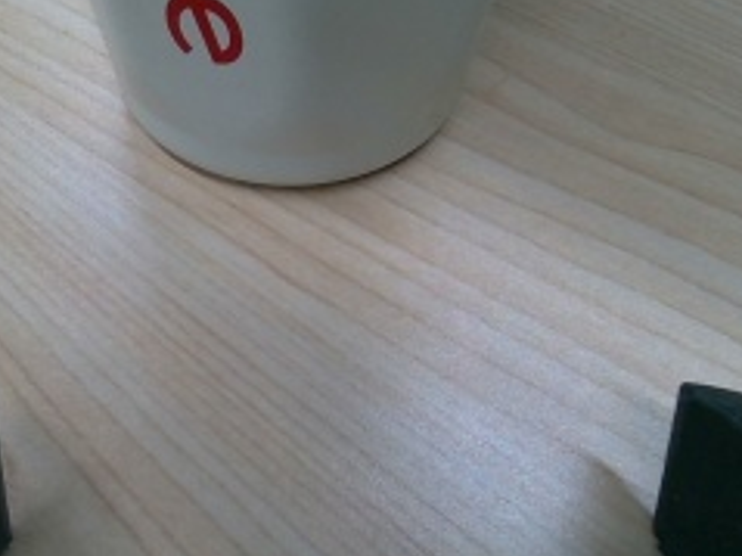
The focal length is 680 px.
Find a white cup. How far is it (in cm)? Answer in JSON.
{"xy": [290, 85], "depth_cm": 9.8}
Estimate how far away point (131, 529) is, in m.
0.09
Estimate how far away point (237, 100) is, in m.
0.10
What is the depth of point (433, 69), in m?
0.10
